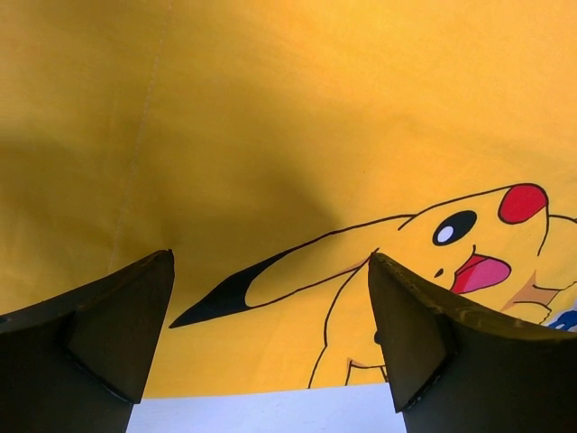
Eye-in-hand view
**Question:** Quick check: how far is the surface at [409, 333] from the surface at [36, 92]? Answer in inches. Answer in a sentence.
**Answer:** The distance is about 5.2 in.

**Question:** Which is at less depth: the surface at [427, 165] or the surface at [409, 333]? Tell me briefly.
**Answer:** The surface at [409, 333], by the look of it.

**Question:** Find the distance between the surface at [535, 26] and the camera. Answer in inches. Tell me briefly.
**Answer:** Maybe 5.6 in.

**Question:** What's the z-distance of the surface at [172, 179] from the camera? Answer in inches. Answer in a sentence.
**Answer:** I'd say 5.3 in.

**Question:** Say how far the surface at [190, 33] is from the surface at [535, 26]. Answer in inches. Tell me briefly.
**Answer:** roughly 5.4 in

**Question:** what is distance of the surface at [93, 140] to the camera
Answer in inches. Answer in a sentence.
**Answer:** Its depth is about 4.6 in.

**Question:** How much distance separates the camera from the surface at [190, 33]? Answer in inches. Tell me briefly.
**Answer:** Maybe 4.3 in.

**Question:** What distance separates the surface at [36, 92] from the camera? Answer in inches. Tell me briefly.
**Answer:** Estimated at 4.2 in.

